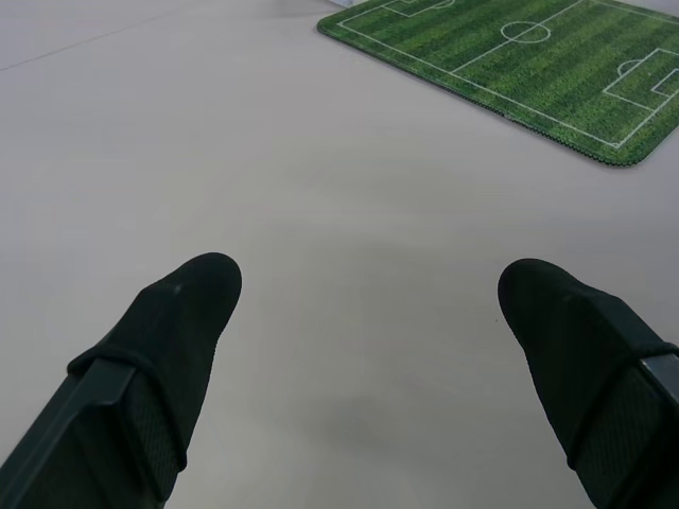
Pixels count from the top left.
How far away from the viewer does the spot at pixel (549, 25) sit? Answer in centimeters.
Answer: About 29.6 cm
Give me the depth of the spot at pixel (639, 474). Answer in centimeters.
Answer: About 6.0 cm
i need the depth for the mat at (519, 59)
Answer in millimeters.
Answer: About 273 mm
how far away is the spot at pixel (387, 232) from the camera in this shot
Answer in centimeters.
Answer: About 19.1 cm
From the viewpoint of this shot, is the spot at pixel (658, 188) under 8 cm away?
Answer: No
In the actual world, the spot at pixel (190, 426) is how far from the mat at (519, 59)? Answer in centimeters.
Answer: About 29.4 cm
